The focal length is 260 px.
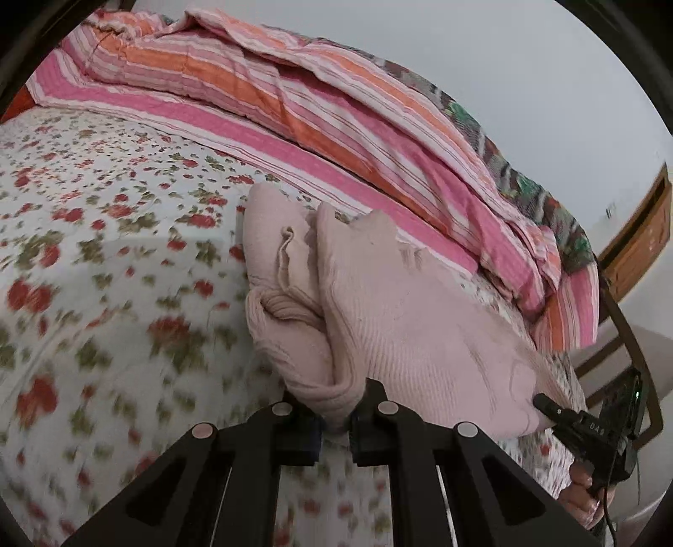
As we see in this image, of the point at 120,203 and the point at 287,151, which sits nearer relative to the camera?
the point at 120,203

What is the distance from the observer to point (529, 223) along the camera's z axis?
1.738 feet

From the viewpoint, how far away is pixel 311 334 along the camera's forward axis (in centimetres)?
12.0

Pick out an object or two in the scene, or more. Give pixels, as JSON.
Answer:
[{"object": "floral bedsheet", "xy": [105, 261]}]

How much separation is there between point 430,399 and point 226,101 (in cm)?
47.3

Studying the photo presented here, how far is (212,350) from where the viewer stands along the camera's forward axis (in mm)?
129

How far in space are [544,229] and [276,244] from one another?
29.12 inches

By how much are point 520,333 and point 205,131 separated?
745 mm

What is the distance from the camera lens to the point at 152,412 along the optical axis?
0.294 ft

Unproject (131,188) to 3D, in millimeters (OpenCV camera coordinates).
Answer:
(-177, -91, 163)

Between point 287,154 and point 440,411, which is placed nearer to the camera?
point 440,411

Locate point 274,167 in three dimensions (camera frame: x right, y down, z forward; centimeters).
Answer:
(-8.0, -17.1, 32.0)

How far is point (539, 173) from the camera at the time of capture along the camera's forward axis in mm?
532

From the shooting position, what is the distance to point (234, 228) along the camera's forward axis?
0.675ft

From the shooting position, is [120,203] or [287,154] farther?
[287,154]

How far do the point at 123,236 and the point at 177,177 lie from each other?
10.2 cm

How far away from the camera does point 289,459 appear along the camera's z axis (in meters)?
0.070

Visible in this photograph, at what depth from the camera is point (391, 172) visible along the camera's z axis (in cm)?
39.3
